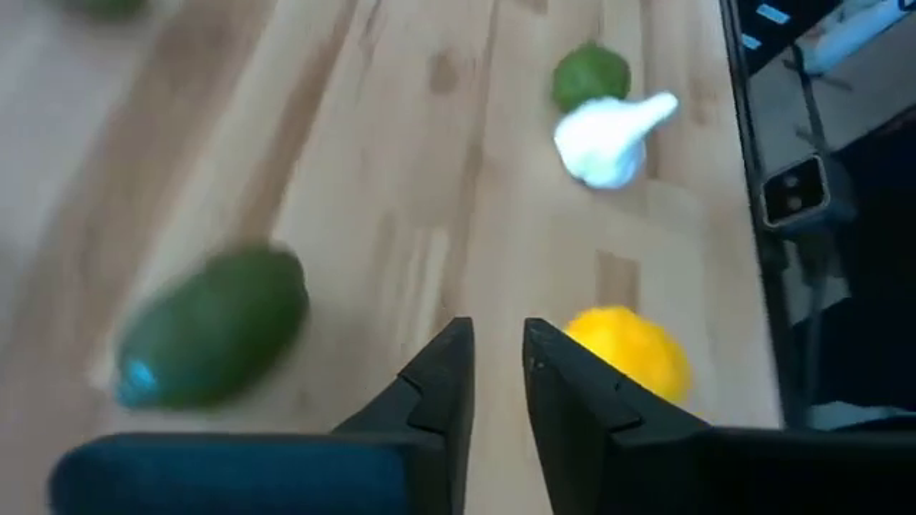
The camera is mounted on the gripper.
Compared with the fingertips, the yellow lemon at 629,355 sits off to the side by 7.0 cm right.
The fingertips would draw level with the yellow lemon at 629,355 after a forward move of 9.6 cm.
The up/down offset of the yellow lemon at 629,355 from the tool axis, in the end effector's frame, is 6.2 cm down.
